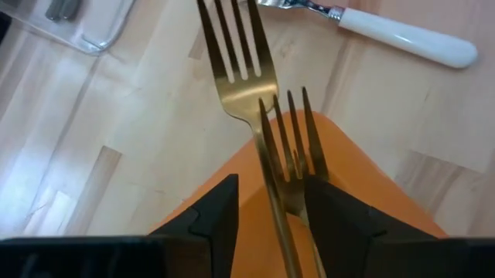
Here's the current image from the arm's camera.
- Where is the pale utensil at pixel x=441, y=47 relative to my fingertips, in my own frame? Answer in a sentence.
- The pale utensil at pixel x=441, y=47 is 10.9 cm right, 5.8 cm up and 6.9 cm forward.
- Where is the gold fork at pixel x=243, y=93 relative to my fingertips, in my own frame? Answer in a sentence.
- The gold fork at pixel x=243, y=93 is 1.3 cm left, 3.8 cm up and 1.2 cm forward.
